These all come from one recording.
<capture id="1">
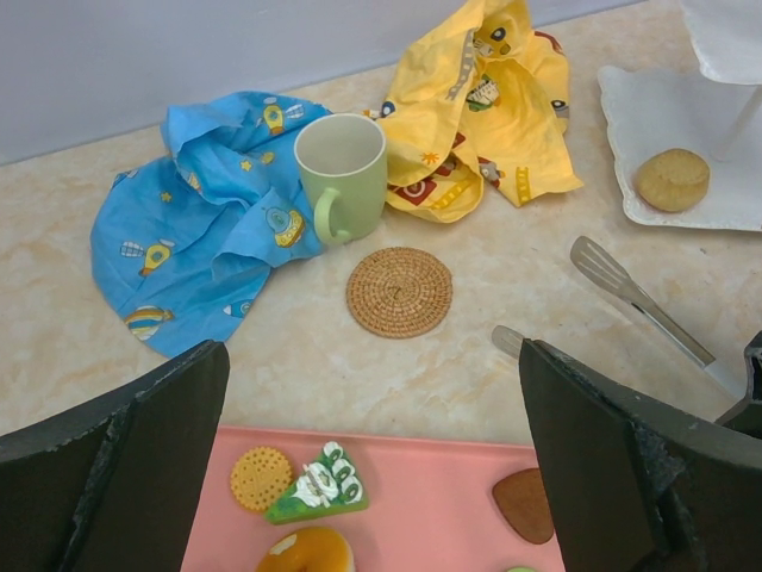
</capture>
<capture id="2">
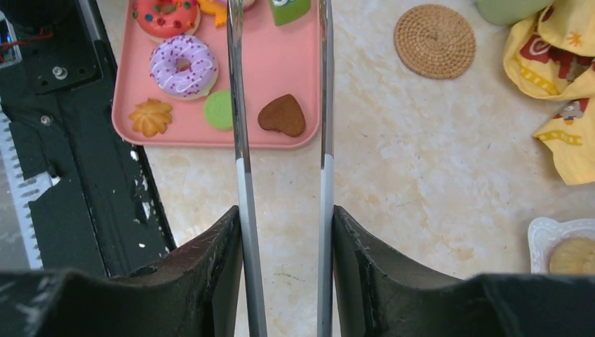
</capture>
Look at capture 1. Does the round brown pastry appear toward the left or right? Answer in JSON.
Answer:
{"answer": "right"}
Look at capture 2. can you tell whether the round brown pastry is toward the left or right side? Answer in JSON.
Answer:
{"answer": "left"}
